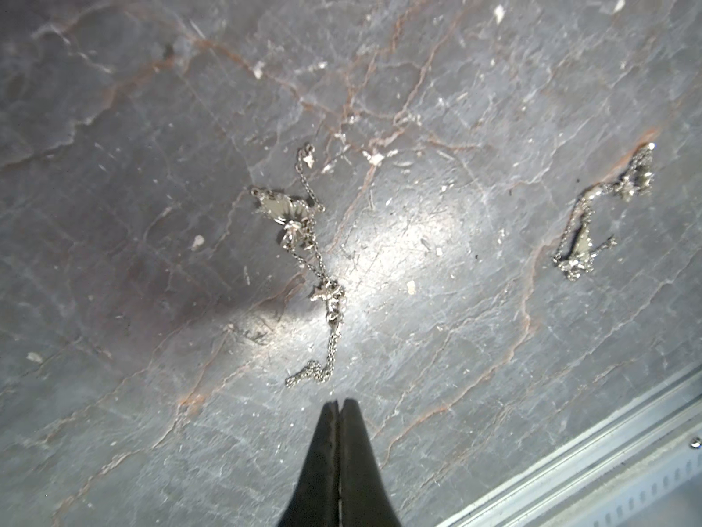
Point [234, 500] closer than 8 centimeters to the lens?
no

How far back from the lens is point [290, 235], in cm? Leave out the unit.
11.2

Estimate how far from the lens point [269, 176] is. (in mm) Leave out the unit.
103

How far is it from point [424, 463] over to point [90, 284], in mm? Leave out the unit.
183

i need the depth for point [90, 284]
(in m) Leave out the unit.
0.099

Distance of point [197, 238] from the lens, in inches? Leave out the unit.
4.1

